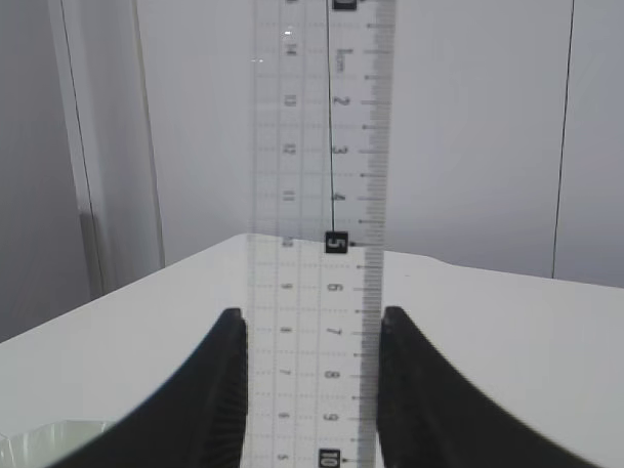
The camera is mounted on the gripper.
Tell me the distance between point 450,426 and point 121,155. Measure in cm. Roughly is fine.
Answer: approx 136 centimetres
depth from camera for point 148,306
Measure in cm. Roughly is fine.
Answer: The camera is 76 centimetres from point 148,306.
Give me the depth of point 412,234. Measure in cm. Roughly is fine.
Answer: 98 centimetres from the camera.
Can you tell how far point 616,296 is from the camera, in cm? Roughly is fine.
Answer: Around 70 centimetres.
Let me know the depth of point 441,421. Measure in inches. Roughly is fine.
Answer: Its depth is about 3 inches.
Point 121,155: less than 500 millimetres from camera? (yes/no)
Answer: No.
